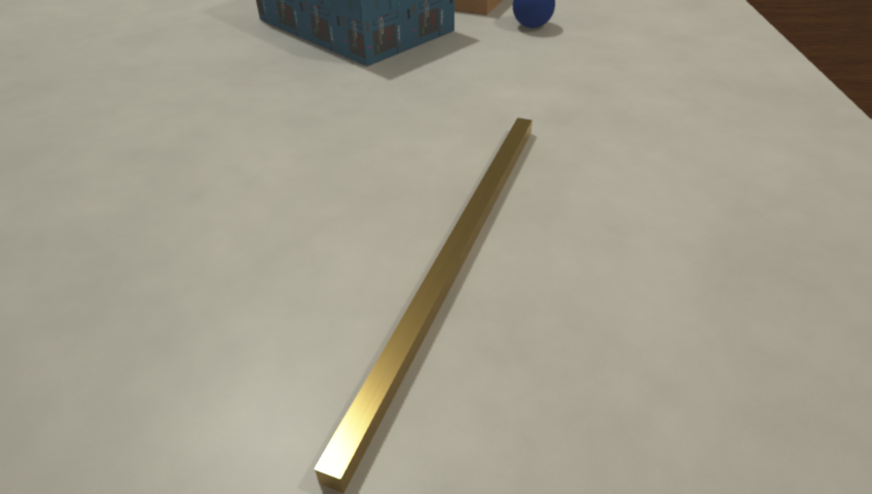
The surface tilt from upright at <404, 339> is 90 deg.
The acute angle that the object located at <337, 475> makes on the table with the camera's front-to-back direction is 22 deg.
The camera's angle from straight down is 50 deg.
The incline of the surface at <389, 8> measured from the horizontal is 90 deg.
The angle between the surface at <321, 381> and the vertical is 90 deg.
